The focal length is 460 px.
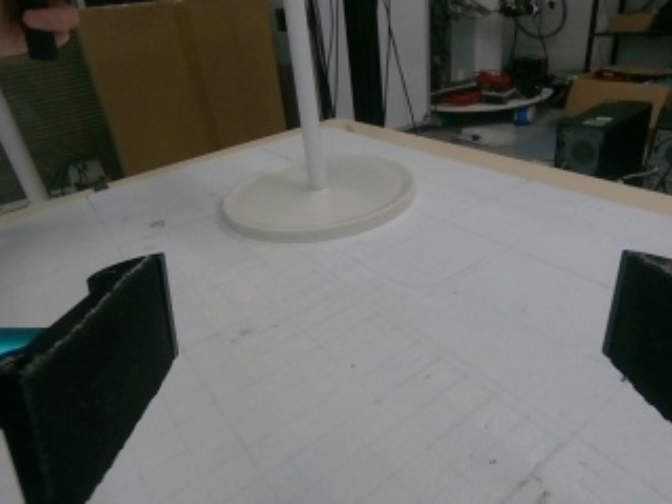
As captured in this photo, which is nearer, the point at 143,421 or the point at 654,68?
the point at 143,421

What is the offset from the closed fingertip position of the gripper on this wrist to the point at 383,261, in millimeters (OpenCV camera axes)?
(29, 1, 258)

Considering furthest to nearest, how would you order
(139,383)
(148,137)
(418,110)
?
(418,110) → (148,137) → (139,383)

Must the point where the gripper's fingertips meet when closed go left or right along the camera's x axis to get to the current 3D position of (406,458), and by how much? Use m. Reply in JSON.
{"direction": "right", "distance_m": 0.023}

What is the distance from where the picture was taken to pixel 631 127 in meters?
1.677

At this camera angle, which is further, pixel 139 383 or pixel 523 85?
pixel 523 85

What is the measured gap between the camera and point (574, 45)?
318.2 cm

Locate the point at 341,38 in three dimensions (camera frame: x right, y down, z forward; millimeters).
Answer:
(20, -755, 1611)

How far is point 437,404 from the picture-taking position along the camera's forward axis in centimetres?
24.0

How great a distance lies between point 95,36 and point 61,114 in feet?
2.428

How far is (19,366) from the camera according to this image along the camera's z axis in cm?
5.2

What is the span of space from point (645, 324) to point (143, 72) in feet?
6.649

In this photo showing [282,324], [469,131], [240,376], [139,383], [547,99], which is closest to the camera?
[139,383]

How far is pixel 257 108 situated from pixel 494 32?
1998 millimetres

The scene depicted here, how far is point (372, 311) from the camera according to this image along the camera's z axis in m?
0.315

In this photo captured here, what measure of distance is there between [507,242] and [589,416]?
0.580ft

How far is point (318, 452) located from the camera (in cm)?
22.3

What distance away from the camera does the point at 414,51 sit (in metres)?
2.486

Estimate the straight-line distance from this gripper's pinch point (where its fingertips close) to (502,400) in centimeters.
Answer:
16.2

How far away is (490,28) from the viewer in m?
3.102

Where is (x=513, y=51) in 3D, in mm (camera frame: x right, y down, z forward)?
(1353, -1527, 3442)

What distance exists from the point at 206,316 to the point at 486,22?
3.361 m

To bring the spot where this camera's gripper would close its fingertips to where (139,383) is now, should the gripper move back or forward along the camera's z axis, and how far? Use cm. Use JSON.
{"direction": "back", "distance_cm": 3.6}

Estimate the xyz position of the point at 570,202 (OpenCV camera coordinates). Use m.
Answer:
(0.218, -0.046, 0.421)

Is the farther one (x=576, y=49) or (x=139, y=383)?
(x=576, y=49)

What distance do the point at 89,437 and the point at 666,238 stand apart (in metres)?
0.411

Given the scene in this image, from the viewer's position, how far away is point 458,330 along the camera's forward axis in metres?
0.287
